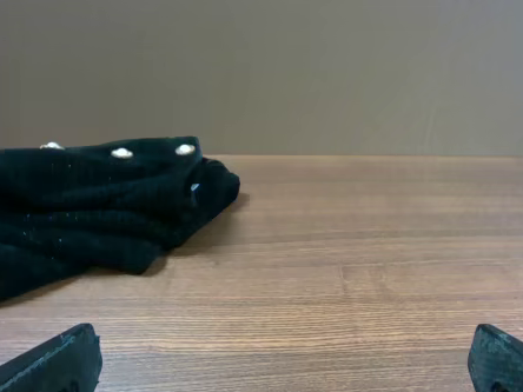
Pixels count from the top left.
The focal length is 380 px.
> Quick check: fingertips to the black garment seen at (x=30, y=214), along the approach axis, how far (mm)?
~232 mm.
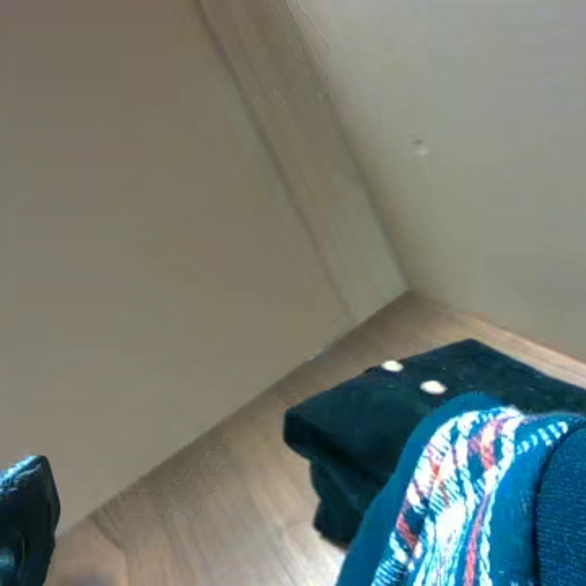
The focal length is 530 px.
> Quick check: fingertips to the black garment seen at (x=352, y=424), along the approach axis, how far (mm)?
~346 mm.
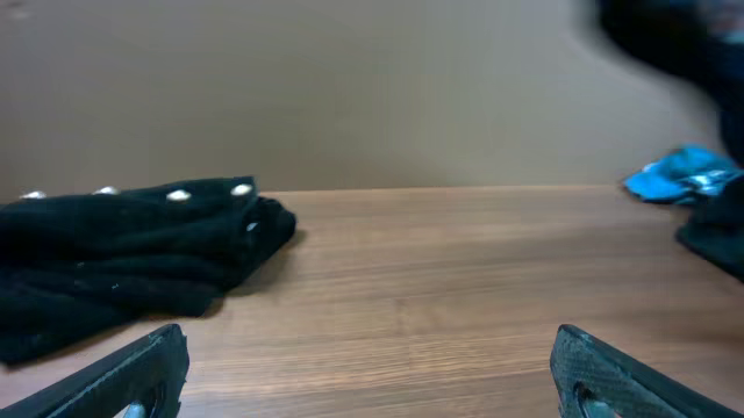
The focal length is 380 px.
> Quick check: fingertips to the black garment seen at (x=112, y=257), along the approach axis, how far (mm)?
~219 mm.
